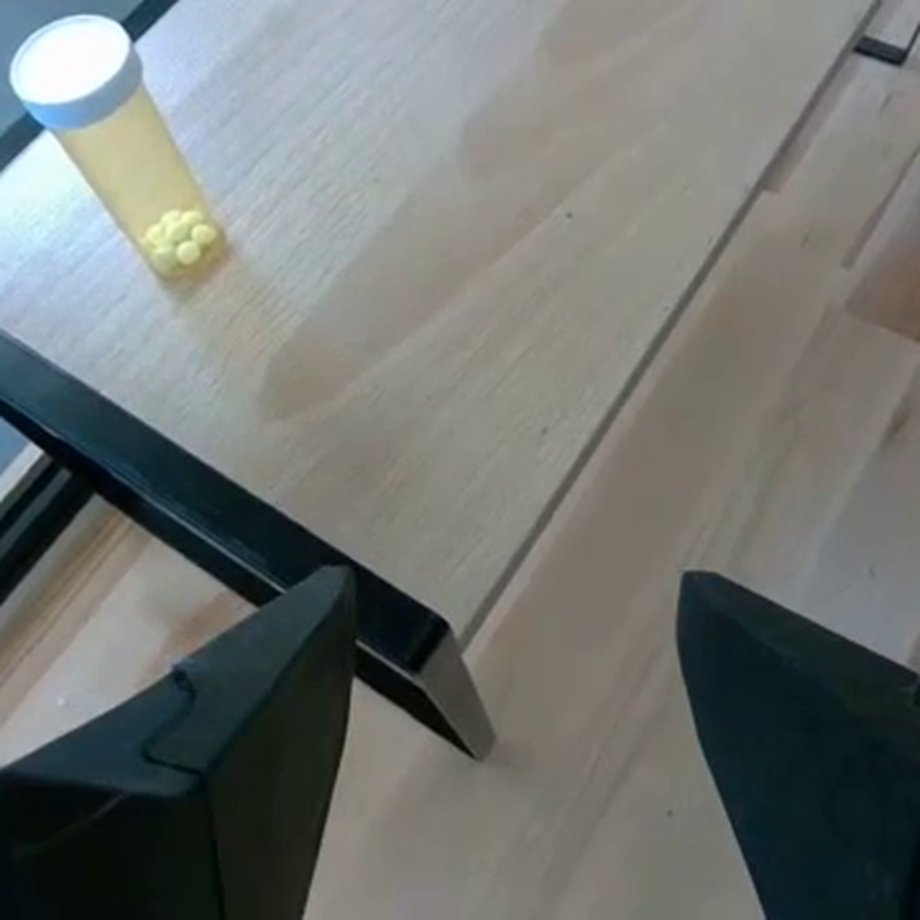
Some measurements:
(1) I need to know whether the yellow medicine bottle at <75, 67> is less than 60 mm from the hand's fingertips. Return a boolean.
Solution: False
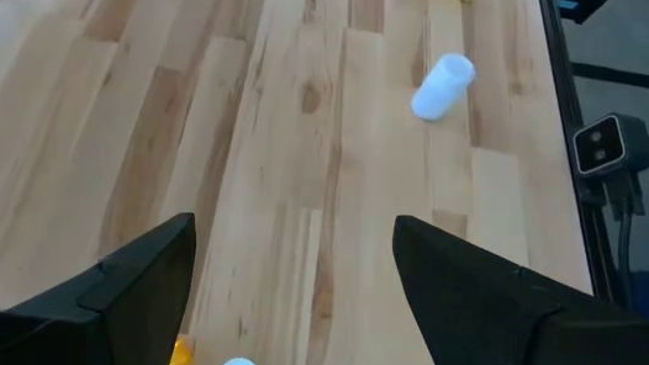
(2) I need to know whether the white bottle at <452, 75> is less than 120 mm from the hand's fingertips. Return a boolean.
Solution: False
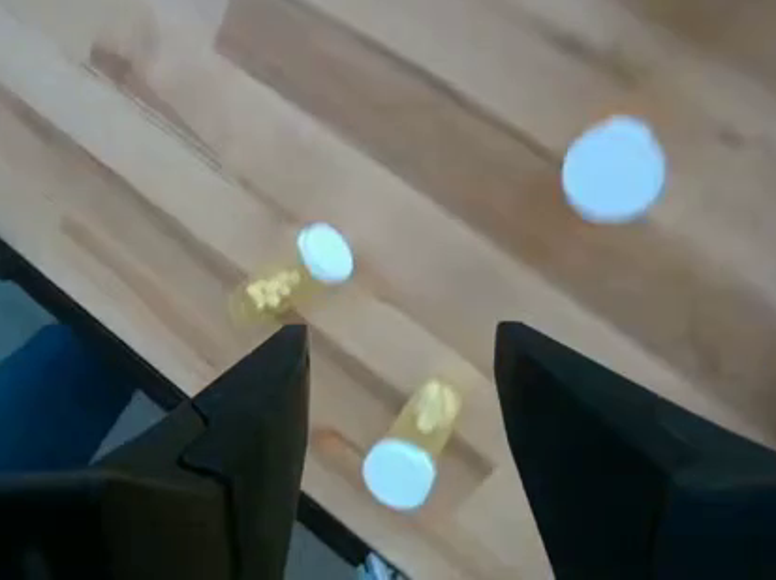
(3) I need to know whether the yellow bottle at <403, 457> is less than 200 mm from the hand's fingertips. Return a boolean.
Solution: True
